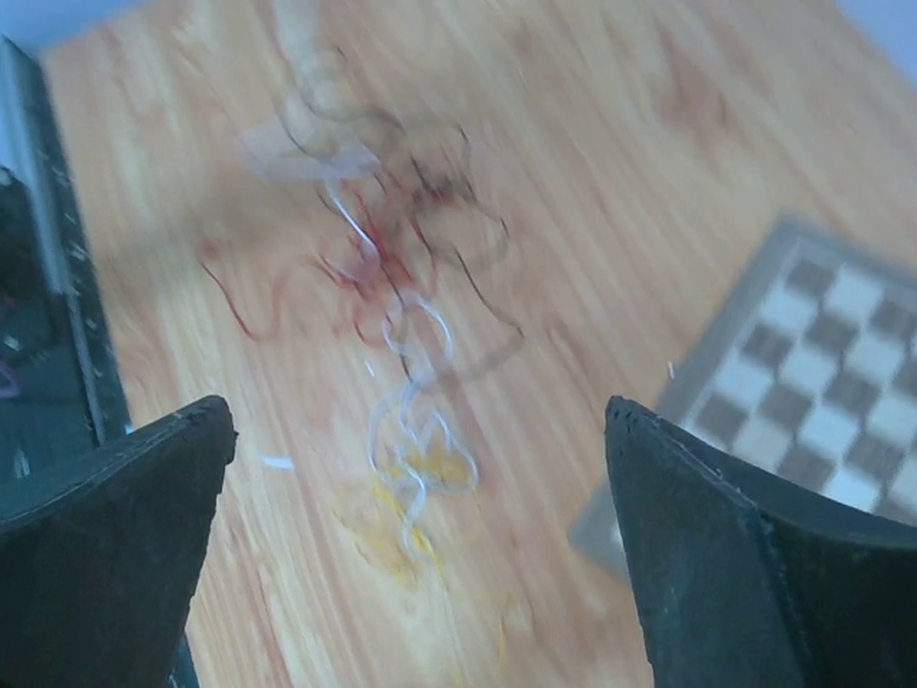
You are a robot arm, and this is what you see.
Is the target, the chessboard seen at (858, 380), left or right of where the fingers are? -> Right.
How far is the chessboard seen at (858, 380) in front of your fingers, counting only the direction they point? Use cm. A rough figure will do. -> 16 centimeters.
